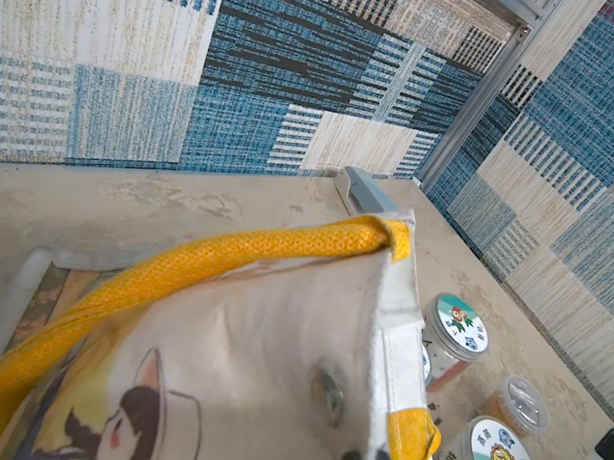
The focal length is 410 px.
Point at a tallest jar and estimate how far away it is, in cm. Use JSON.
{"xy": [453, 330], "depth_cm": 47.3}
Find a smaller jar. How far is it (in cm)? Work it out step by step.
Pixel: (513, 403)
Edges: (493, 392), (549, 421)
Size in the image = sqrt((549 - 493)^2 + (421 - 392)^2) = 63 px
Actual size ≈ 7.2 cm
Depth = focal length * actual size / size in the image = 410 * 7.2 / 63 = 46.9 cm
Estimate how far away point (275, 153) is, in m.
0.652
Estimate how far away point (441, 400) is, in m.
0.502
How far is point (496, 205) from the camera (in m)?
0.828
